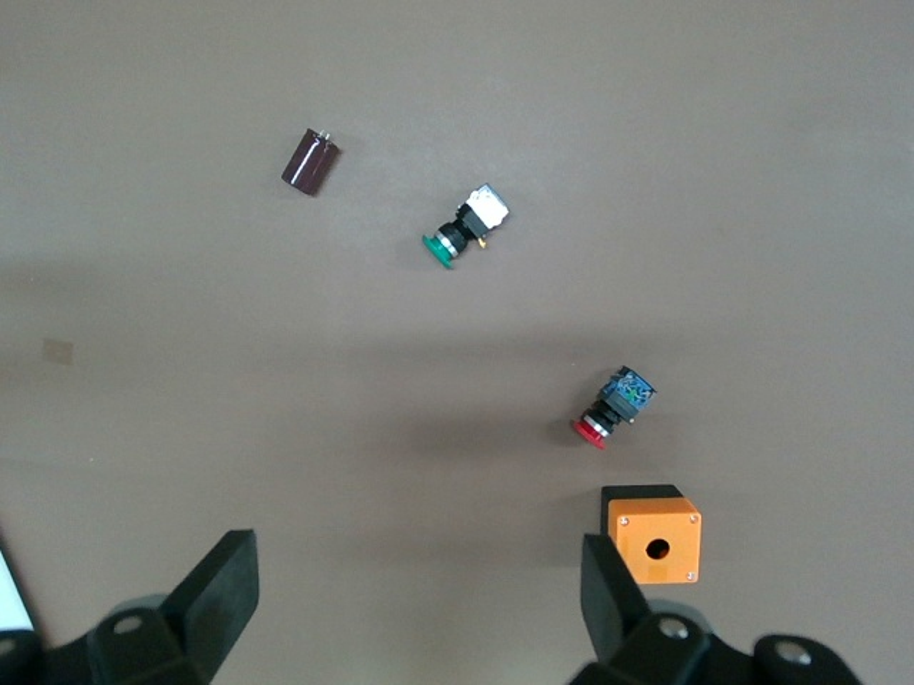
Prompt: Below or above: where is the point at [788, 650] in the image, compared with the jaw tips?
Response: below

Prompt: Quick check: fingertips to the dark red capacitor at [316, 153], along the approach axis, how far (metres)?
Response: 0.349

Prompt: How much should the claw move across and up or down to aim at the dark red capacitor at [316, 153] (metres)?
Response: left 0.114 / up 0.190

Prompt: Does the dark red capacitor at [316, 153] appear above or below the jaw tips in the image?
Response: above

